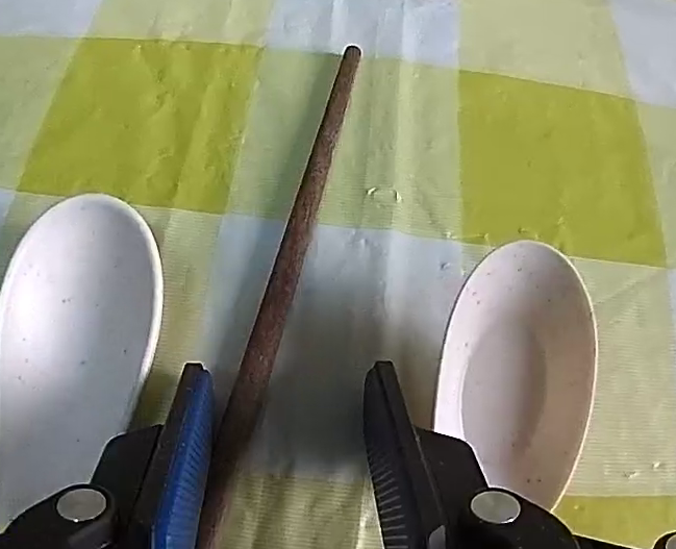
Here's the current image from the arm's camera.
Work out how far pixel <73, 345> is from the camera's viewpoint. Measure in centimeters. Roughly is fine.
Estimated at 12 cm.
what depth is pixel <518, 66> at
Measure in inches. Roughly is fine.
Close to 7 in.
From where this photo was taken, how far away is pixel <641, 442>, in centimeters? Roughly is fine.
I'd estimate 13 cm.
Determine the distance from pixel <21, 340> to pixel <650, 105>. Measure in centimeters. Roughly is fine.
Just about 18 cm.
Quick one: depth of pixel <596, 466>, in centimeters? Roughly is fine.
I'd estimate 13 cm.
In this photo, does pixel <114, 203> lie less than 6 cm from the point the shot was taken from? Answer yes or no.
no
